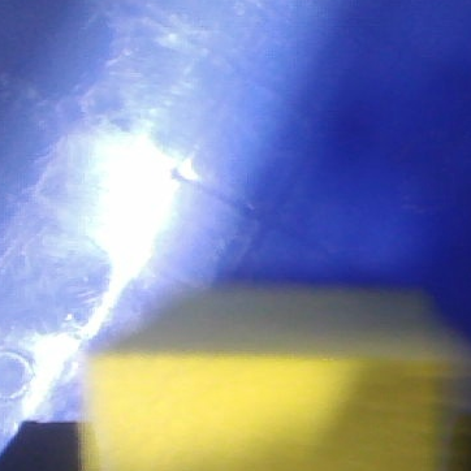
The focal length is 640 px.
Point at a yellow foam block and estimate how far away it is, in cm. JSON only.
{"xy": [268, 428], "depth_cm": 8.5}
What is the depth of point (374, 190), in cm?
14.6
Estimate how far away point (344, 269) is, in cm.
14.4
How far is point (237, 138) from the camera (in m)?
0.14
